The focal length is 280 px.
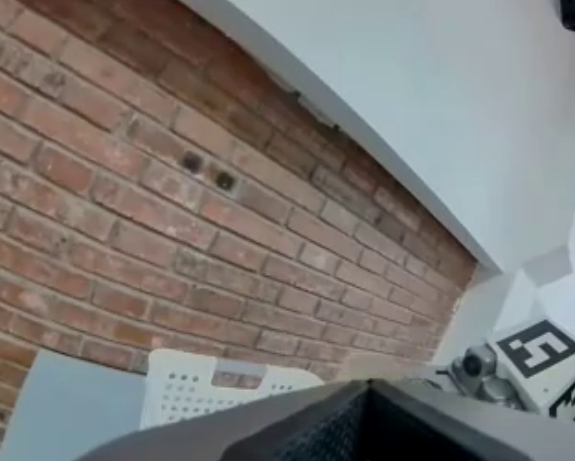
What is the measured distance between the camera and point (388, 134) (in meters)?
0.538

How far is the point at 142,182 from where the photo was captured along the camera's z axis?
0.507 m

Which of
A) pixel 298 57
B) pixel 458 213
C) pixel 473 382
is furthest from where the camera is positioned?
pixel 458 213

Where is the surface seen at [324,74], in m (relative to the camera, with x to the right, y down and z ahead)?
(0.053, -0.276, 0.457)

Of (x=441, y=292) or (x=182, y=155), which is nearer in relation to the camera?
(x=182, y=155)

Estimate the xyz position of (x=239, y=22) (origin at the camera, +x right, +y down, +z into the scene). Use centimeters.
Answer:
(-9.5, -33.8, 41.5)

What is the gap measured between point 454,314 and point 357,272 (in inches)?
25.64

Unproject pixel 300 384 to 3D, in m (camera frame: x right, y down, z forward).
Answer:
(0.011, 0.250, 0.419)

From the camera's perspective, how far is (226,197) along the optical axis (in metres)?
0.574

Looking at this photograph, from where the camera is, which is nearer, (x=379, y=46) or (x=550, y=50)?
(x=379, y=46)

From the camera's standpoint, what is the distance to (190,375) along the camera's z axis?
1.106 feet

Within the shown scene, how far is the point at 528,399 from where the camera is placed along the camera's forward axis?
116 mm

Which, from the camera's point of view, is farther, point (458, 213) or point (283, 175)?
point (458, 213)

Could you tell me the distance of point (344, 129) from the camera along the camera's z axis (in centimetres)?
59.0

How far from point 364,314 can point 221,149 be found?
59.8 centimetres

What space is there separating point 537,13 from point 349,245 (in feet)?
4.602

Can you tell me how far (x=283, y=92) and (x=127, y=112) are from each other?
0.999 feet

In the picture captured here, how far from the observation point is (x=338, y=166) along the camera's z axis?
663 millimetres

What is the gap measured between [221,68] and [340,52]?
22.9 cm

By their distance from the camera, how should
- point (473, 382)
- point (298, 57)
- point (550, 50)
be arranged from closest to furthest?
point (473, 382) < point (298, 57) < point (550, 50)

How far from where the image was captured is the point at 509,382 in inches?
5.53

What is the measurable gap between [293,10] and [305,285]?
579 mm

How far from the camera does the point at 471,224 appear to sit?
2.396 feet
